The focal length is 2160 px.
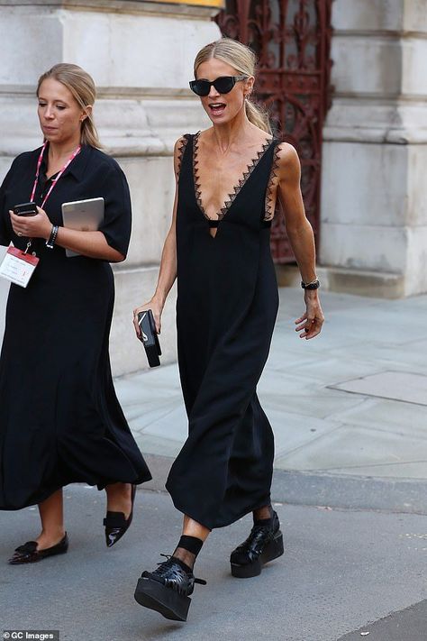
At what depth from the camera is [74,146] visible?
8.12m

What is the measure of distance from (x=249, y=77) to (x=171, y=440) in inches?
150

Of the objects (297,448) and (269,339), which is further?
(297,448)

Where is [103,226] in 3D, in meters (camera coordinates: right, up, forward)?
(-0.41, 0.35, 8.03)

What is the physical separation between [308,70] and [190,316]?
438 inches

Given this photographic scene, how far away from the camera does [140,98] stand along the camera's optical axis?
533 inches

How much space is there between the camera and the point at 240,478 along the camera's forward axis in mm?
7758

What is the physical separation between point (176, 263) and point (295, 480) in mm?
2406

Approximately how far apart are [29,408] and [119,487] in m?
0.62

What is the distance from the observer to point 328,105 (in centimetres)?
1888

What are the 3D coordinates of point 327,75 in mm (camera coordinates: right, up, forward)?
(987, 2123, 18756)

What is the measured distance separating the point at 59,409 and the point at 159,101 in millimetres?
6019

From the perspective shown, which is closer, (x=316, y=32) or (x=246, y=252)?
(x=246, y=252)

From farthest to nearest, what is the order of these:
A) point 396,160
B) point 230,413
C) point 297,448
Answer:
1. point 396,160
2. point 297,448
3. point 230,413

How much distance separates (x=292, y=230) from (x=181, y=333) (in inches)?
21.6

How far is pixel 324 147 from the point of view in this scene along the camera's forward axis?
1889 centimetres

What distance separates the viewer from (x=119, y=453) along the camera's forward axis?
324 inches

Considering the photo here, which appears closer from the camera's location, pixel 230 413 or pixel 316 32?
pixel 230 413

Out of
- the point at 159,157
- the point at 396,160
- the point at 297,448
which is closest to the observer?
the point at 297,448

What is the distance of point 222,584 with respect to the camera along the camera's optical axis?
784cm

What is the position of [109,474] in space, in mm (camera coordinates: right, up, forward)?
(-394, -583, 8199)

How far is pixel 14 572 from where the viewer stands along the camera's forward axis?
26.1ft

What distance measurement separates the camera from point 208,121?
14.4 m
